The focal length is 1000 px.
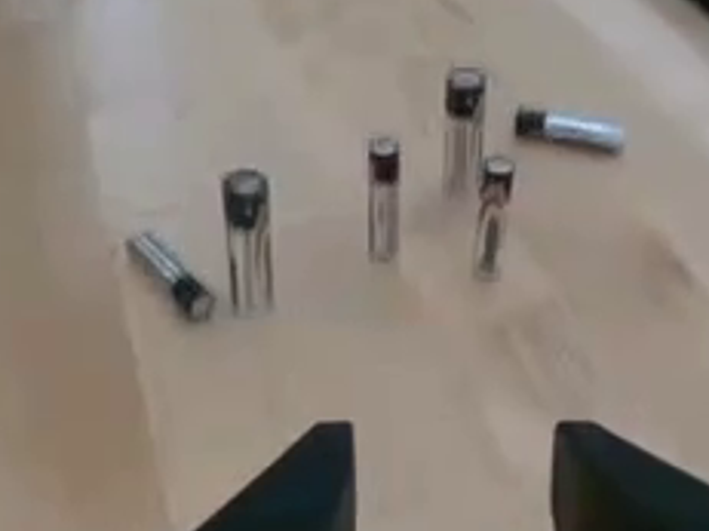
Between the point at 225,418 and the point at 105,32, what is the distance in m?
0.251

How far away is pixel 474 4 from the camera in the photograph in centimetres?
49.3

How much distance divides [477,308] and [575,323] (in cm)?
3.2

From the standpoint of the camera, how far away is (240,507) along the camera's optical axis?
0.082m

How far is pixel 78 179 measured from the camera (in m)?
0.379

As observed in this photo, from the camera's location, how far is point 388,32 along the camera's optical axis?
47.1cm

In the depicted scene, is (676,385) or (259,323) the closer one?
(676,385)

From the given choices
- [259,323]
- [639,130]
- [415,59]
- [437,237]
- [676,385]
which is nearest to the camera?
[676,385]

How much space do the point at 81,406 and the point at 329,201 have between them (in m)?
0.124

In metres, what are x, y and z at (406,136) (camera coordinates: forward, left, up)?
(0.402, -0.021, 0.052)

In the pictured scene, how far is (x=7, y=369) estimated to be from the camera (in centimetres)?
30.3

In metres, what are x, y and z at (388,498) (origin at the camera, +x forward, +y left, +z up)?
(0.267, -0.009, -0.063)

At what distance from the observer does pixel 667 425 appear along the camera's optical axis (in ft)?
0.940

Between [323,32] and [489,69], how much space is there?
0.082 meters

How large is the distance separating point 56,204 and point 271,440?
141 millimetres

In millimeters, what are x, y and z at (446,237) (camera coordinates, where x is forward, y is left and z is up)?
(353, -33, 10)

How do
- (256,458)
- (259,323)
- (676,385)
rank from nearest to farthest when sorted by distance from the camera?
(256,458)
(676,385)
(259,323)

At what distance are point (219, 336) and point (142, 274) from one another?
0.041 metres

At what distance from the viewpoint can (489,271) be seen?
336 millimetres

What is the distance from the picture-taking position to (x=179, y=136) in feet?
1.318

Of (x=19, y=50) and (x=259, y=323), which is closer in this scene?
(x=259, y=323)

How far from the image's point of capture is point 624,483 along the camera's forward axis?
0.088m
